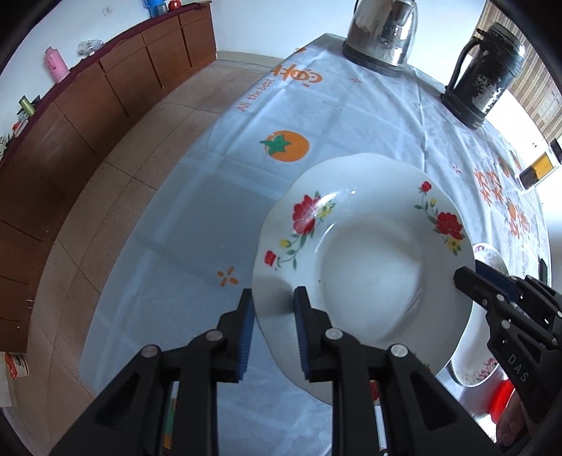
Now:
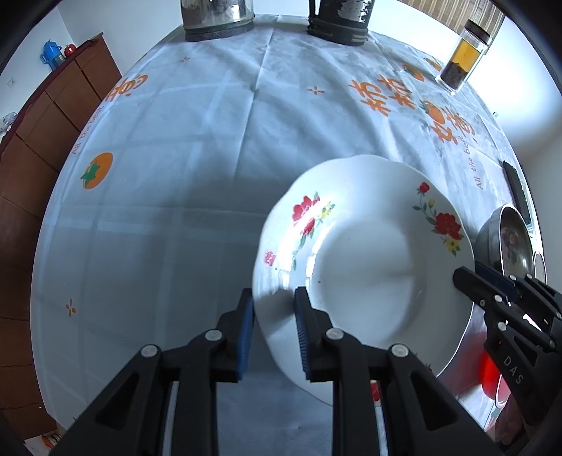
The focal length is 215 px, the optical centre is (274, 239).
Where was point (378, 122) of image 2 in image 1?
[486, 211]
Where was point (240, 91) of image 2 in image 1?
[414, 144]
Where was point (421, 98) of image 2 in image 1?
[506, 195]
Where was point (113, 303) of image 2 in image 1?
hidden
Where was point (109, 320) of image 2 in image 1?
hidden
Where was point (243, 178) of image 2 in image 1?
hidden
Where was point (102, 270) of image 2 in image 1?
hidden
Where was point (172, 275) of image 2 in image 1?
hidden
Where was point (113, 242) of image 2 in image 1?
hidden
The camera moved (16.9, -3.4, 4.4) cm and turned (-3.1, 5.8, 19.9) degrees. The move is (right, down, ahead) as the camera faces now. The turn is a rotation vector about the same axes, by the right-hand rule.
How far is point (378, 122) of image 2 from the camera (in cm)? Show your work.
Same point in image 1: (486, 211)
Lens distortion: too large to triangulate
Depth by eye ≈ 21.2 cm
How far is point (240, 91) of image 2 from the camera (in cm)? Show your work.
Same point in image 1: (414, 144)
Lens distortion: too large to triangulate
Depth by eye ≈ 22.0 cm
